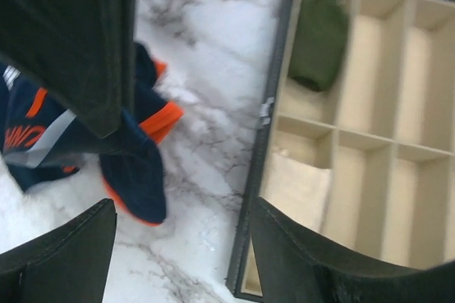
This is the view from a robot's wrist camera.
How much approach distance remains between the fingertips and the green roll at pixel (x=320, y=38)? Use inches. Approx. 8.5 in.
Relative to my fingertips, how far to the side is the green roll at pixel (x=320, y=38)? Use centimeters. 13.3 cm right, roughly.
